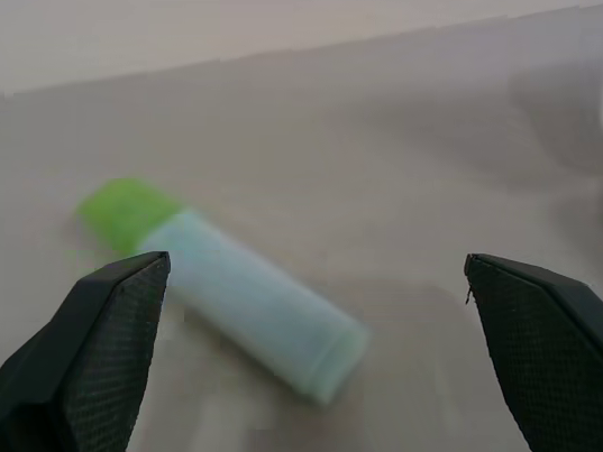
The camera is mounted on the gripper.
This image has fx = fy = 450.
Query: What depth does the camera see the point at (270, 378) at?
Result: Approx. 0.119 metres.
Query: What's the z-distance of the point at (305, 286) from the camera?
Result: Approx. 0.135 metres.
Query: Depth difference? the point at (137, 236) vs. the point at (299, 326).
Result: Approx. 0.027 metres.
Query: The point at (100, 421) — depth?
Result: Approx. 0.064 metres.
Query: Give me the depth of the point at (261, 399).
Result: Approx. 0.114 metres.
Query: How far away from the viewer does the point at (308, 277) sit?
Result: Approx. 0.139 metres.
